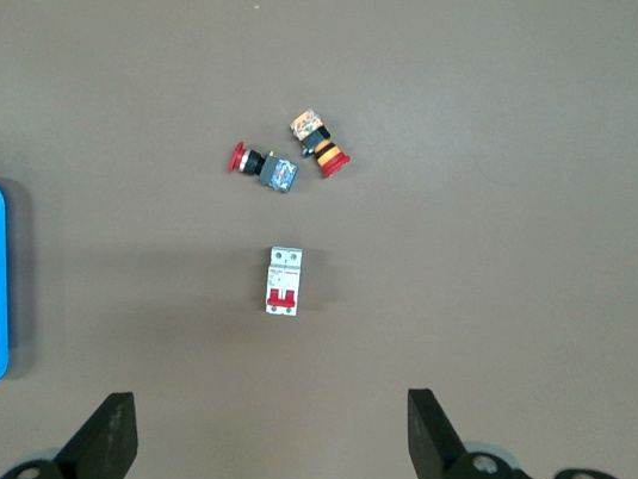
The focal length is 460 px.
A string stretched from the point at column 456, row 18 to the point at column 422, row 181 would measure 19.7 cm.
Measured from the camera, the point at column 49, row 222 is 56.9 cm away.
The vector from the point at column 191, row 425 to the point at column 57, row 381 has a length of 18.6 cm.
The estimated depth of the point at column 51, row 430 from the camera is 60.4 cm.
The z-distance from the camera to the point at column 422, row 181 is 57.1 cm.
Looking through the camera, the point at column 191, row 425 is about 60.6 cm away.
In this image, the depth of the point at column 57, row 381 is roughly 59.6 cm.
